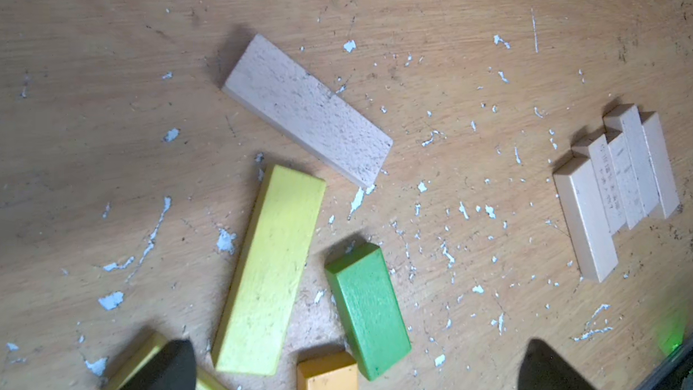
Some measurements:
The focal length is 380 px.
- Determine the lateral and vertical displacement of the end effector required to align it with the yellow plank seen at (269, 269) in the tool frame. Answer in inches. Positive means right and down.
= -1.4, 1.6
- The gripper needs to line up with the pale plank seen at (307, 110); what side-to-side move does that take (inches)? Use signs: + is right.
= -0.8
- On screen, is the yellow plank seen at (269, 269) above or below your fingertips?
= above
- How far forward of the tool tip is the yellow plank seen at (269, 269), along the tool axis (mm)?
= 71
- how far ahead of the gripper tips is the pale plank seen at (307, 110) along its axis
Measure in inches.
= 4.4
